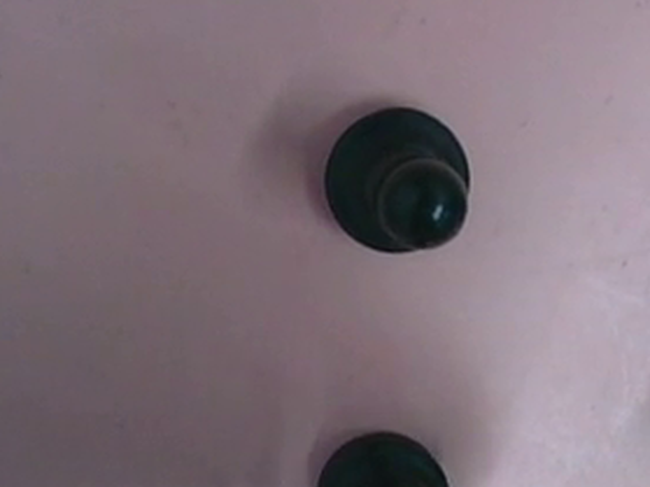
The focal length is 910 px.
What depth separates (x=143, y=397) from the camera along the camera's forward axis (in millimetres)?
106

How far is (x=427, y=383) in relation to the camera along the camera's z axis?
107mm

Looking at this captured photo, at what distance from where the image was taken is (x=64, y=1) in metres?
0.098

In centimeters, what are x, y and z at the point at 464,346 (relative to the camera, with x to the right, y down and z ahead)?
(1.7, 1.2, 10.7)

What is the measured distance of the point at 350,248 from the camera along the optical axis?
4.09 inches

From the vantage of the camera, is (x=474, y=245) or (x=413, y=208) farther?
(x=474, y=245)

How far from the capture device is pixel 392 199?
0.082 meters

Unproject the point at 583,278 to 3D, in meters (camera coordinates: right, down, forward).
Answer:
(0.031, 0.004, 0.106)

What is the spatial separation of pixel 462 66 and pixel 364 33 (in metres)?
0.011

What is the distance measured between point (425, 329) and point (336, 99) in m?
0.028

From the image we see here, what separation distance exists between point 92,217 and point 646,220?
0.063 meters

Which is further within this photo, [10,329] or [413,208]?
[10,329]

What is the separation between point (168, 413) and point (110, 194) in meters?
0.026

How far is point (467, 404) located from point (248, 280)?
0.030 metres

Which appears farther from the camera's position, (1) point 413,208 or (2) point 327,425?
(2) point 327,425

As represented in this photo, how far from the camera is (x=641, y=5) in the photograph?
0.100m

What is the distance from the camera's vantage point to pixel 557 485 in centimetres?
11.1

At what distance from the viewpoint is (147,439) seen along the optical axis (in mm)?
107

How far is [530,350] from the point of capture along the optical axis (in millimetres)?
107

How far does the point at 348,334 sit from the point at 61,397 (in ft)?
0.108

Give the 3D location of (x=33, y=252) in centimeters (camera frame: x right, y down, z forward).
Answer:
(-3.1, 0.1, 10.2)
